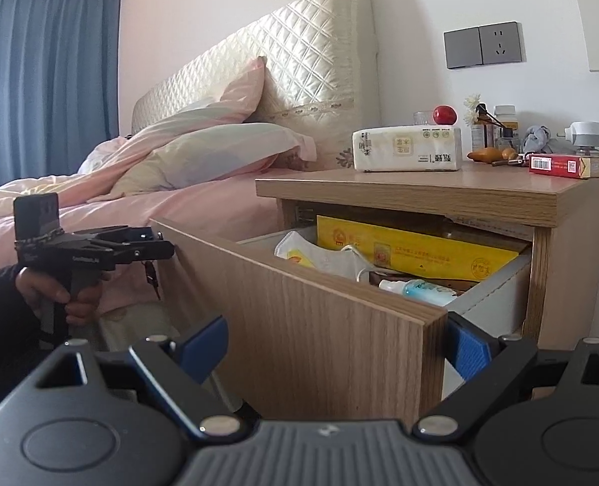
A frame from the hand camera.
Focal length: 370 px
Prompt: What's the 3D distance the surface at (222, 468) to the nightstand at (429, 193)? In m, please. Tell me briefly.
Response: The surface at (222, 468) and the nightstand at (429, 193) sit about 0.282 m from each other.

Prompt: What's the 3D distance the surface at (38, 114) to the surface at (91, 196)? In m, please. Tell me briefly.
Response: The surface at (38, 114) and the surface at (91, 196) sit about 2.586 m from each other.

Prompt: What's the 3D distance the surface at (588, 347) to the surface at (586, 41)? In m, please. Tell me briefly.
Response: The surface at (588, 347) and the surface at (586, 41) sit about 0.670 m from each other.

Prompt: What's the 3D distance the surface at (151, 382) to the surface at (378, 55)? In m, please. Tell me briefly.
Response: The surface at (151, 382) and the surface at (378, 55) sit about 0.912 m from each other.

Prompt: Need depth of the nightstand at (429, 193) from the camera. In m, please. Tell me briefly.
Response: The nightstand at (429, 193) lies at roughly 0.293 m from the camera.

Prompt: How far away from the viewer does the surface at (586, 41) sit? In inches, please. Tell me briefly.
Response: In camera coordinates, the surface at (586, 41) has a depth of 17.0 in.

